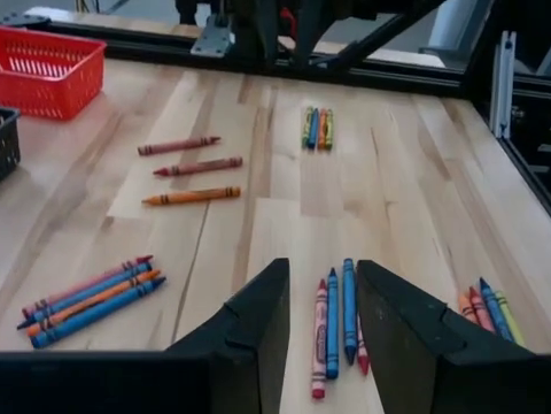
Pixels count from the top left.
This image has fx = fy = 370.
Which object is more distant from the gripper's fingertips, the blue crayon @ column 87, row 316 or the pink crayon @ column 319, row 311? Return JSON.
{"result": "blue crayon"}
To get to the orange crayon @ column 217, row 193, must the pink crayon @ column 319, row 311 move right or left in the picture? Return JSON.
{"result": "left"}
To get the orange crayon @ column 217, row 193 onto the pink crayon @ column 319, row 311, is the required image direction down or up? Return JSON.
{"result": "down"}
